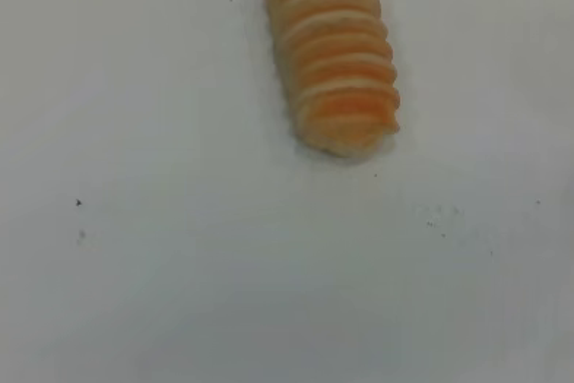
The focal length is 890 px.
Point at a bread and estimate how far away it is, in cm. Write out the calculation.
Pixel: (333, 50)
Edge pixels: (276, 59), (386, 30)
Size in the image = √((386 − 276)² + (59 − 30)²) = 114 px
Actual size ≈ 6.4 cm
Distance from the camera = focal length × actual size ÷ size in the image = 890 × 6.4 ÷ 114 = 50.0 cm
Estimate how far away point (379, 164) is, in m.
0.497
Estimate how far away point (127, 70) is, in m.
0.534
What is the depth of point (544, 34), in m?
0.530
